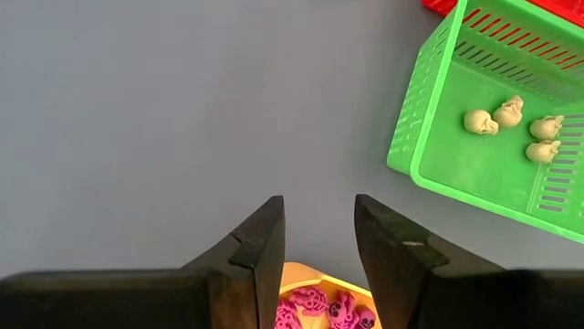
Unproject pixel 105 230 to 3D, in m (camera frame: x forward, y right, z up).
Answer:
(0.175, -0.109, -0.039)

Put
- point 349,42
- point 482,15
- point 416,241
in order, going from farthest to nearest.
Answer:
1. point 349,42
2. point 482,15
3. point 416,241

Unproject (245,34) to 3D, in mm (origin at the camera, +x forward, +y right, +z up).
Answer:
(188, -28, 83)

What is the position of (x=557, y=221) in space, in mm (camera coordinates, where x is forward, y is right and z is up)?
(204, 186, -39)

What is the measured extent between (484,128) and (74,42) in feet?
0.87

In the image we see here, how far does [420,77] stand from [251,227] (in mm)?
155

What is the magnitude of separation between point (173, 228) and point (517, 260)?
9.84 inches

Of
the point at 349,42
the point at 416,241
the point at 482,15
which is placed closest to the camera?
the point at 416,241

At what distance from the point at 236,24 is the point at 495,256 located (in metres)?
0.25

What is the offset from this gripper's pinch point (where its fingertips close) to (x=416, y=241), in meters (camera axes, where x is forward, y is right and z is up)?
(-0.039, 0.020, 0.001)

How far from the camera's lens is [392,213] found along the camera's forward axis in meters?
0.09

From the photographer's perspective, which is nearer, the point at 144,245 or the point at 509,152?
the point at 144,245

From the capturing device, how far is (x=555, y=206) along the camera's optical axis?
0.685 feet

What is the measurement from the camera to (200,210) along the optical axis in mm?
184

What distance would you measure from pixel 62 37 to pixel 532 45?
0.28 meters

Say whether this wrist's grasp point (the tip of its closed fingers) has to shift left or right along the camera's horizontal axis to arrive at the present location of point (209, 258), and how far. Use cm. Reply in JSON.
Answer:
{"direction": "left", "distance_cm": 2.8}

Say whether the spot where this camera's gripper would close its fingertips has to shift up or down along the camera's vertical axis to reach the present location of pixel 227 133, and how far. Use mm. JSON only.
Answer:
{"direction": "up", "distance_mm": 38}

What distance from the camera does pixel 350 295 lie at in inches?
7.53

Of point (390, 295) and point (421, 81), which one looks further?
point (421, 81)

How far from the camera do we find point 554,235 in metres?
0.23

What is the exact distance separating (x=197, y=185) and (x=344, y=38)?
0.446ft

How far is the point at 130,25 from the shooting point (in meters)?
0.18

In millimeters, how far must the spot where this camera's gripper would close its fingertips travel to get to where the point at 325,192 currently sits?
89

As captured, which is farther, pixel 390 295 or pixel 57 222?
pixel 57 222

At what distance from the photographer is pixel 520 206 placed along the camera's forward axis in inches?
8.69

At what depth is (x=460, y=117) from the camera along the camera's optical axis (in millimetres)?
212

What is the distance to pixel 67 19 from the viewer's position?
6.72 inches
